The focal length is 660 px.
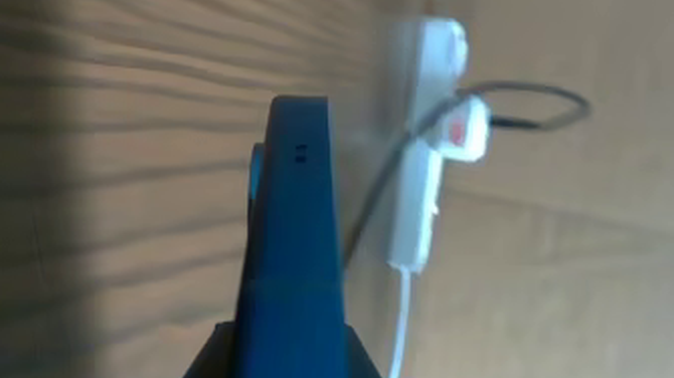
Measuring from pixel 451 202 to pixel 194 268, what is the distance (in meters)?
0.810

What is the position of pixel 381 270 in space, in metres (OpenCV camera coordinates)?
(0.034, 0.063, 0.525)

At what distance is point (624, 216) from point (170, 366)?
83.7cm

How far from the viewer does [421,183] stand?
1.744ft

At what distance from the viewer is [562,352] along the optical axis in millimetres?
956

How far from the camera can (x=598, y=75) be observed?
2.921ft

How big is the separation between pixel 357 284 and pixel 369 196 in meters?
0.060

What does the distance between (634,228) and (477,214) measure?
204 mm

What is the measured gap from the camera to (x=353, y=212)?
39.6 cm

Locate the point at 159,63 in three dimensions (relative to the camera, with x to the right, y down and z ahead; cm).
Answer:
(-4.3, -3.0, 15.4)

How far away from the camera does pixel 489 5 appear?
91.9 centimetres

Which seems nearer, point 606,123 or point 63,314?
point 63,314

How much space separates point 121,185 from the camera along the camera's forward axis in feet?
0.486

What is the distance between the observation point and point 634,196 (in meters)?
0.900

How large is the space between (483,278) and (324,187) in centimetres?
91.8

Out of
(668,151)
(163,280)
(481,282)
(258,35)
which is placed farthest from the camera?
(481,282)

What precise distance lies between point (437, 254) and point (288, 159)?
2.997 feet

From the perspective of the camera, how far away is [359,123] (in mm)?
374

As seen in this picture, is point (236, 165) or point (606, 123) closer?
point (236, 165)

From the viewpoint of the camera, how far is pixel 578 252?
3.064 feet

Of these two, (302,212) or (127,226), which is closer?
(302,212)

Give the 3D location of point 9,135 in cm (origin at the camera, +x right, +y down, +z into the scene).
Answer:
(-5.8, -0.9, 11.0)

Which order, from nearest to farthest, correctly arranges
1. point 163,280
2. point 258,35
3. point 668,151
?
point 163,280 → point 258,35 → point 668,151
